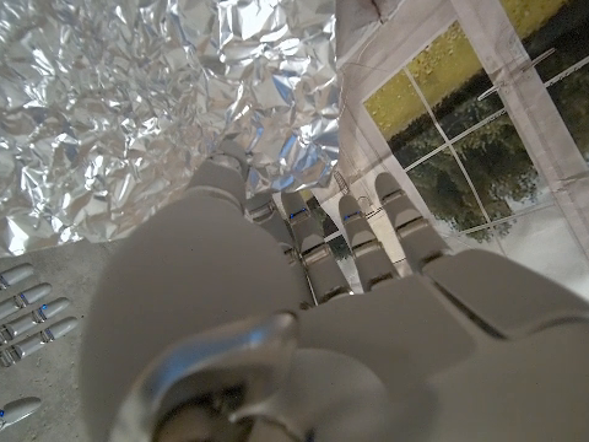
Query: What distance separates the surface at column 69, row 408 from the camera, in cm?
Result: about 55.2 cm
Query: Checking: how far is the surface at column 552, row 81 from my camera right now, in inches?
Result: about 12.5 in
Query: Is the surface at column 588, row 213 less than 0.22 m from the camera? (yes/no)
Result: no
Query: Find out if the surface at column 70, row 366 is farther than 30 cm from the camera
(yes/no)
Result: yes
